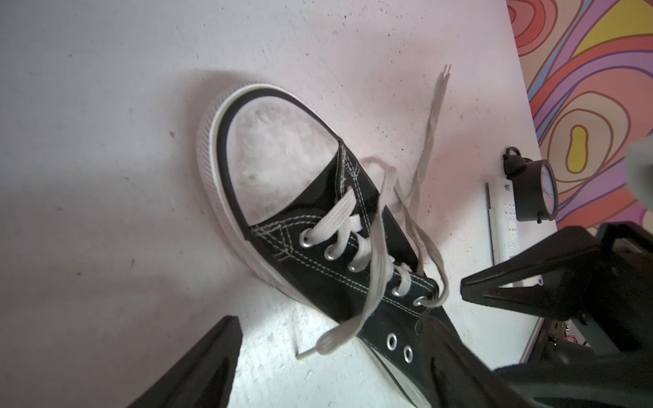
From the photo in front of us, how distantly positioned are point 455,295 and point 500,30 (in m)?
0.464

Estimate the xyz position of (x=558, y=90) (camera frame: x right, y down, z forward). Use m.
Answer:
(0.493, -0.222, 0.487)

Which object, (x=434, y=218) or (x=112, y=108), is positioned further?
(x=434, y=218)

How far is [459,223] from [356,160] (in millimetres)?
183

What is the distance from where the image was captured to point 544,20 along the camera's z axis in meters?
0.480

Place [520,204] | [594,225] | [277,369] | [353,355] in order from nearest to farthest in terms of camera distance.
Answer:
[277,369] < [353,355] < [520,204] < [594,225]

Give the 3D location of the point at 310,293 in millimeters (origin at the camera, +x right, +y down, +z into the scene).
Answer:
(-9, 46, 122)

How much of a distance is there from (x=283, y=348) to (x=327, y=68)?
0.180m

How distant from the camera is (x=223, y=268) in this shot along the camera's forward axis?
120 millimetres

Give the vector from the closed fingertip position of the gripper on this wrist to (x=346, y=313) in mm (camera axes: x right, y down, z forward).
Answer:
(11, 10, 35)

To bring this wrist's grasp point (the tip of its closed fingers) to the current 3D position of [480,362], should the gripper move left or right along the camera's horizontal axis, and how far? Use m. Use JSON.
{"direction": "right", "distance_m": 0.045}

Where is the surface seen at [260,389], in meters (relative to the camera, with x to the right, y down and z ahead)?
(-0.037, 0.096, 0.124)

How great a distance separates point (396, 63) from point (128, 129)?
0.220 meters

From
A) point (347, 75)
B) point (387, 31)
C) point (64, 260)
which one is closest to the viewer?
point (64, 260)

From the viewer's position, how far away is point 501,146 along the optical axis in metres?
0.357

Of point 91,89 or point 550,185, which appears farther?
point 550,185

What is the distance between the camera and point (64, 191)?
0.297 ft

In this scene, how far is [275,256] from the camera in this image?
0.111m

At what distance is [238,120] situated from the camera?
0.109m

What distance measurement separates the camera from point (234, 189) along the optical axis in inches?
4.10

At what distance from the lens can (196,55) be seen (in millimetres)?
121

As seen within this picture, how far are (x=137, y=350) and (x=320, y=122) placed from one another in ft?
0.445

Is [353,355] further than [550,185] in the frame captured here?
No

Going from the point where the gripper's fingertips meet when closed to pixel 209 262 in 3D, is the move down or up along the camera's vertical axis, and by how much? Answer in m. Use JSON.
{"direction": "up", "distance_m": 0.021}

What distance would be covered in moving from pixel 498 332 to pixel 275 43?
1.238 ft

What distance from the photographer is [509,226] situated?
11.67 inches

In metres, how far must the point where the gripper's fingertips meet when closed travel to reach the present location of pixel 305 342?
0.058
